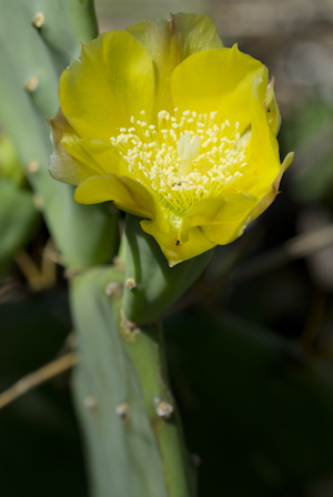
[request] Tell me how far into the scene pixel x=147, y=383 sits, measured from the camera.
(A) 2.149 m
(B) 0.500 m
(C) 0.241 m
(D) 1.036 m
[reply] C
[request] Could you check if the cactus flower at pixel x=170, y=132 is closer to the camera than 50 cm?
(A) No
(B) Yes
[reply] B
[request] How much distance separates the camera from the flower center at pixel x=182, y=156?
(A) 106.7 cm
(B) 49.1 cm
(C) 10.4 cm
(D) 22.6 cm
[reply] D
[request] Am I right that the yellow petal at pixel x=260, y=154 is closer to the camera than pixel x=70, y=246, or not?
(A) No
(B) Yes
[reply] B
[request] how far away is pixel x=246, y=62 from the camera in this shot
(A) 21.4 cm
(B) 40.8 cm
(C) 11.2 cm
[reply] A
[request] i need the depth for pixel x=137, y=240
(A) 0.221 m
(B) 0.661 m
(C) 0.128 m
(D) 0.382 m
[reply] A
